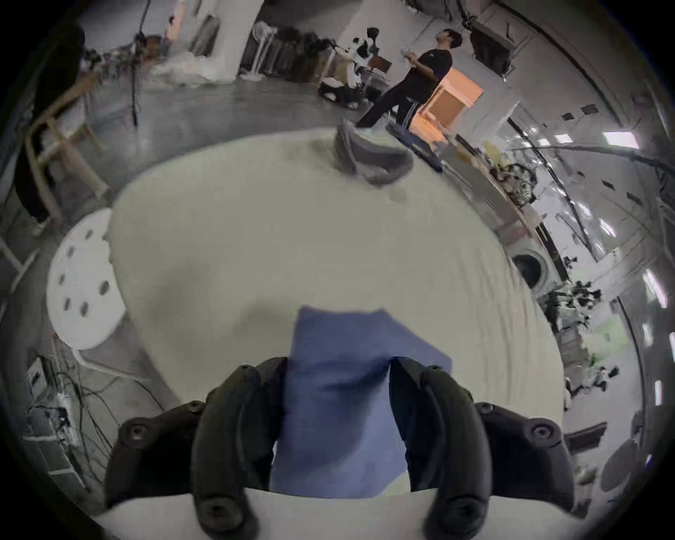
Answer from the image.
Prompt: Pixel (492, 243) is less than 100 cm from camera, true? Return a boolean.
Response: true

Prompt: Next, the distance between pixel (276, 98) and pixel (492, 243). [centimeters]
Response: Just about 294.9 cm.

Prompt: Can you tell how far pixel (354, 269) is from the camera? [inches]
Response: Around 10.7 in.

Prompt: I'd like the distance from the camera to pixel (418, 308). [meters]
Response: It's 0.289 m away.

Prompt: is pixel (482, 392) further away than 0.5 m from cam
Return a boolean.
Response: false

